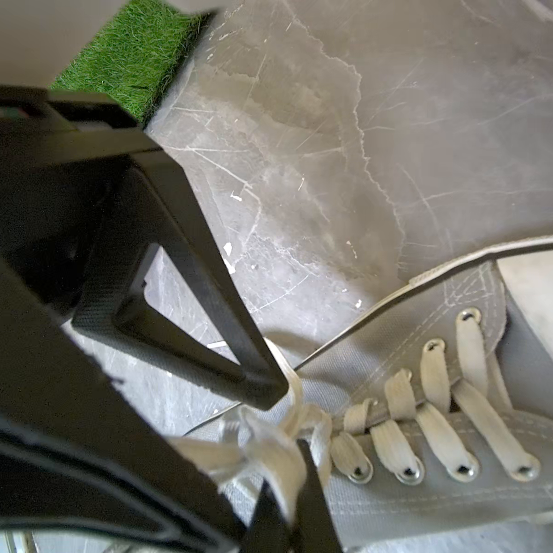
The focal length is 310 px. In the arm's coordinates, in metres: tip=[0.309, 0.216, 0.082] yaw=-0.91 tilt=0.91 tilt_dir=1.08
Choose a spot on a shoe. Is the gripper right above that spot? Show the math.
Shoe: at (517, 392)
Going straight down, the gripper lands at: (287, 455)
Error right in the image ≈ 0.065 m
Error up in the image ≈ 0.017 m
Image right, in the arm's axes = (cos(yaw), sin(yaw)) = (cos(-0.91), sin(-0.91)) = (0.614, -0.790)
Image up, in the arm's axes = (-sin(yaw), cos(yaw)) = (0.790, 0.614)
Move = error right × image right + error up × image up = 0.065 × (0.614, -0.790) + 0.017 × (0.790, 0.614) = (0.053, -0.041) m
Goal = tip + move = (0.309, 0.216) + (0.053, -0.041) = (0.362, 0.175) m
Length of the move = √(0.053² + (-0.041)²) = 0.067 m
Lined up (within 0.02 m)? 0.067 ≥ 0.02, so no
